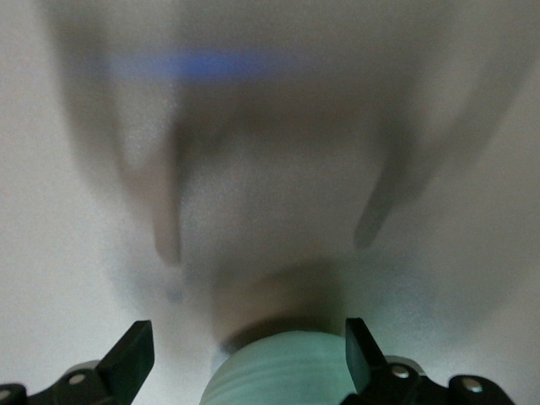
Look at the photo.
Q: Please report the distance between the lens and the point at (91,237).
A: 14.8 cm
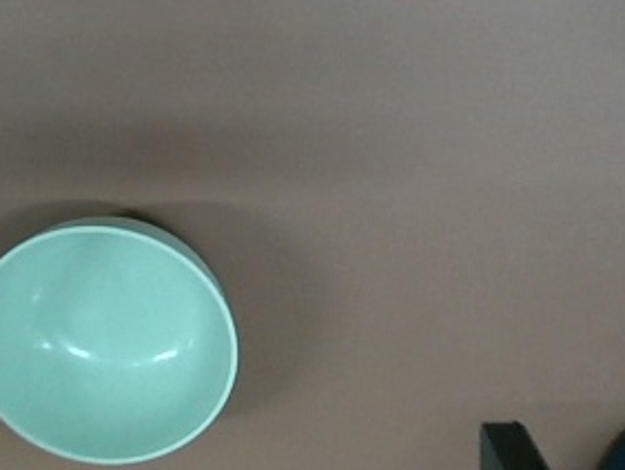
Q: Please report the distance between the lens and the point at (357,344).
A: 49.2 cm
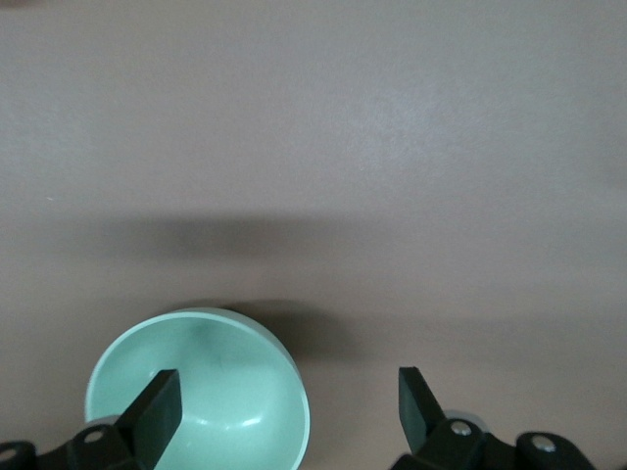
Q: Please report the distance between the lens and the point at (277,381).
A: 25.9 cm
